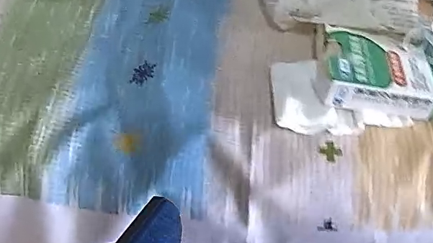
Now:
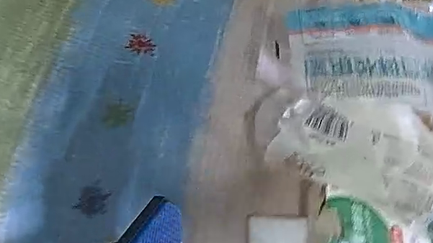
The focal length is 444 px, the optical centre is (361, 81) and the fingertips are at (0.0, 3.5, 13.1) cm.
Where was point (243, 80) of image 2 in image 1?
out of view
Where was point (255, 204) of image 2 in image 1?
[274, 55]
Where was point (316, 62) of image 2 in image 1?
out of view
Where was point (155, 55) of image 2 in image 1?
out of view
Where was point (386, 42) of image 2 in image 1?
out of view
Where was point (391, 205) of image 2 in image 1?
[384, 34]
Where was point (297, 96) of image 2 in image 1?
out of view
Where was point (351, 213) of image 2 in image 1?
[349, 41]
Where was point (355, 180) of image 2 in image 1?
[347, 16]
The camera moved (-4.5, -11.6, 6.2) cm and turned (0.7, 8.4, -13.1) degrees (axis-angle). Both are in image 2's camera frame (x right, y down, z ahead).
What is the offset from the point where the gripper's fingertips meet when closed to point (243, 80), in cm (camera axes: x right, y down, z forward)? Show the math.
Match in image 1: out of view, so can't triangulate
Depth by eye ≈ 32.2 cm
Right of the camera ≈ -8.7 cm
Down from the camera ≈ 0.0 cm
From the fingertips = (right, down, depth) − fingertips = (-8.7, 0.0, 32.2) − (0.0, 3.5, 13.1) = (-8.7, -3.5, 19.1) cm
If I closed now, would that point be between the fingertips? no
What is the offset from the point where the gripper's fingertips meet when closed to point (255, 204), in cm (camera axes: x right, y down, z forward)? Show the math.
Match in image 1: (274, 55)
Lens distortion: small
Without the rotation = (274, 55) rotated by (-0.7, -8.4, 13.1) degrees = (213, 32)
Shift in y = 32 − 204 = -172 px
Pixels from centre = 32 − 81 = -49 px
Depth = (focal length × move down − pixels from centre × move ahead) / shift = (444 × (-11.6) − (-49) × 6.2) / (-172) = (-5150.4 − (-303.8)) / (-172) = -4846.6 / (-172) = 28.2 cm
Right of the camera ≈ -7.1 cm
Down from the camera ≈ 8.2 cm
From the fingertips = (right, down, depth) − fingertips = (-7.1, 8.2, 28.2) − (0.0, 3.5, 13.1) = (-7.1, 4.7, 15.1) cm
If I closed now, would that point be between the fingertips? no
